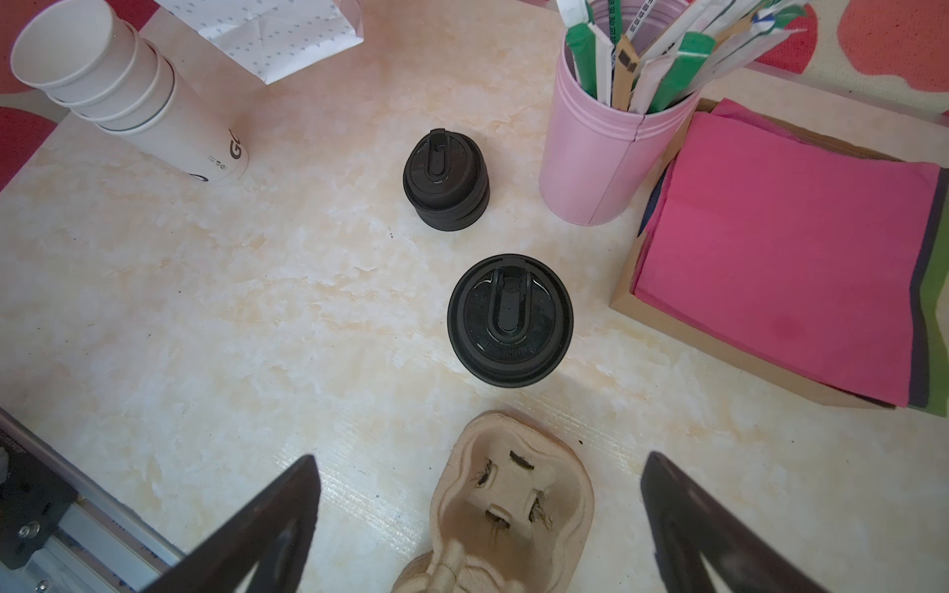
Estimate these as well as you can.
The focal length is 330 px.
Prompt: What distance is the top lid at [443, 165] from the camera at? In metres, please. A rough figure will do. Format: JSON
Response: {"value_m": 0.33}

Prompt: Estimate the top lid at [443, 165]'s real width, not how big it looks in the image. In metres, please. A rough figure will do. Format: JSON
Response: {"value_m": 0.07}

